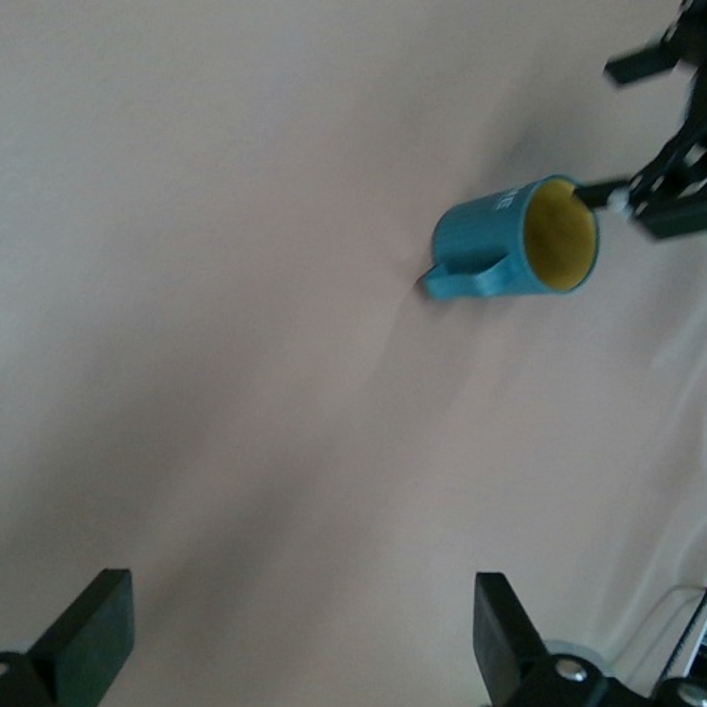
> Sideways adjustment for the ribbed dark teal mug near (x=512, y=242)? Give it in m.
right: 0.121 m
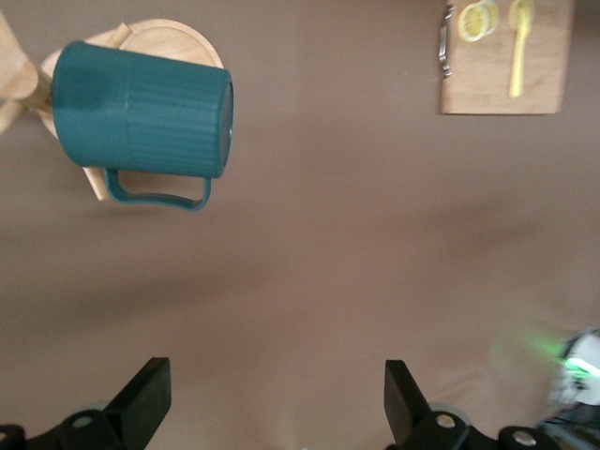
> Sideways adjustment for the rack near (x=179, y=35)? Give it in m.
left: 0.142 m
